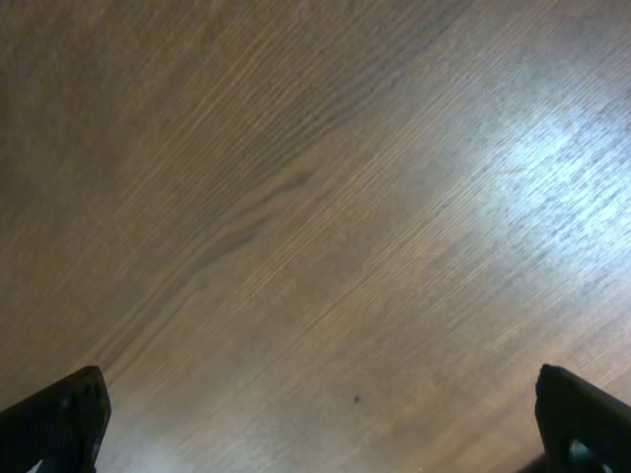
Assess if pixel (514, 139) is at a larger distance from the camera than pixel (619, 264). (Y/N)

N

How far back from the lens is pixel (477, 92), in cm? Tell me briefly.

Its depth is about 24.2 cm.

what is distance of pixel (37, 243) to the camera
Measure in cm. Tell me briefly.

Roughly 25.4 cm from the viewpoint.

How far is pixel (372, 99) from me, looking through this camera, in cm? Tell me briefly.

Maybe 23.8 cm.

